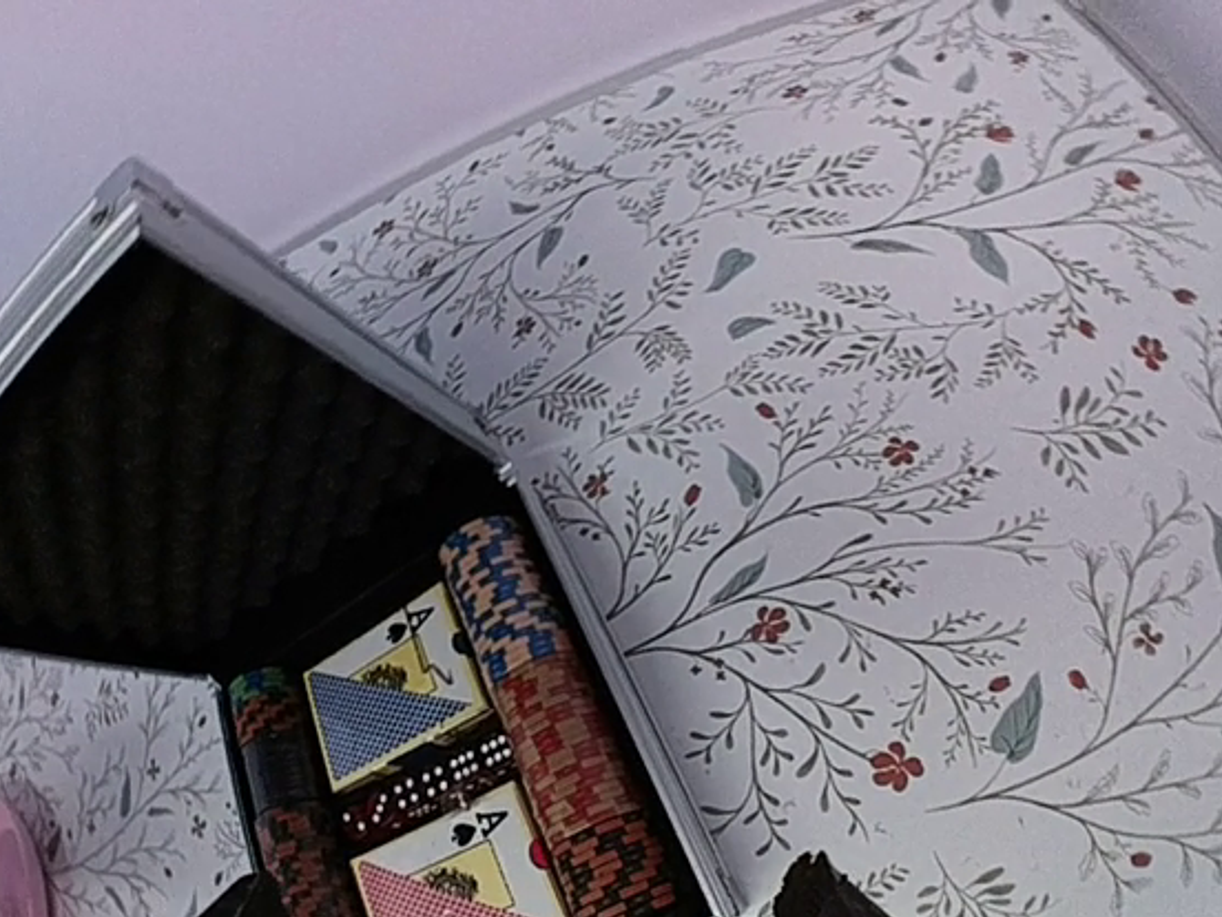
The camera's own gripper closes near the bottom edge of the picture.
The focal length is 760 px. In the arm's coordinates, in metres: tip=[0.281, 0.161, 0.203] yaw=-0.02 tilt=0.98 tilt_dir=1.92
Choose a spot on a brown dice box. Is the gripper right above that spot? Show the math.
Brown dice box: pixel (421, 780)
Spot straight below the gripper: (781, 864)
Error right in the image ≈ -0.146 m
Error up in the image ≈ 0.043 m
Image right, in the arm's axes = (cos(yaw), sin(yaw)) = (cos(-0.02), sin(-0.02)) = (1.000, -0.020)
Image up, in the arm's axes = (-sin(yaw), cos(yaw)) = (0.020, 1.000)
Move = error right × image right + error up × image up = -0.146 × (1.000, -0.020) + 0.043 × (0.020, 1.000) = (-0.145, 0.046) m
Goal = tip + move = (0.281, 0.161) + (-0.145, 0.046) = (0.136, 0.207) m
Length of the move = √((-0.145)² + 0.046²) = 0.152 m
Lined up (within 0.02 m)? 0.152 ≥ 0.02, so no
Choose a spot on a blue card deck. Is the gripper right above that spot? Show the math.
Blue card deck: pixel (392, 709)
Spot straight below the gripper: (781, 864)
Error right in the image ≈ -0.159 m
Error up in the image ≈ 0.075 m
Image right, in the arm's axes = (cos(yaw), sin(yaw)) = (cos(-0.02), sin(-0.02)) = (1.000, -0.020)
Image up, in the arm's axes = (-sin(yaw), cos(yaw)) = (0.020, 1.000)
Move = error right × image right + error up × image up = -0.159 × (1.000, -0.020) + 0.075 × (0.020, 1.000) = (-0.158, 0.078) m
Goal = tip + move = (0.281, 0.161) + (-0.158, 0.078) = (0.123, 0.239) m
Length of the move = √((-0.158)² + 0.078²) = 0.176 m
Lined up (within 0.02 m)? 0.176 ≥ 0.02, so no
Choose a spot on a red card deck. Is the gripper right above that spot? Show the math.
Red card deck: pixel (448, 904)
Spot straight below the gripper: (781, 864)
Error right in the image ≈ -0.129 m
Error up in the image ≈ -0.011 m
Image right, in the arm's axes = (cos(yaw), sin(yaw)) = (cos(-0.02), sin(-0.02)) = (1.000, -0.020)
Image up, in the arm's axes = (-sin(yaw), cos(yaw)) = (0.020, 1.000)
Move = error right × image right + error up × image up = -0.129 × (1.000, -0.020) + (-0.011) × (0.020, 1.000) = (-0.129, -0.008) m
Goal = tip + move = (0.281, 0.161) + (-0.129, -0.008) = (0.152, 0.153) m
Length of the move = √((-0.129)² + (-0.008)²) = 0.129 m
Lined up (within 0.02 m)? 0.129 ≥ 0.02, so no
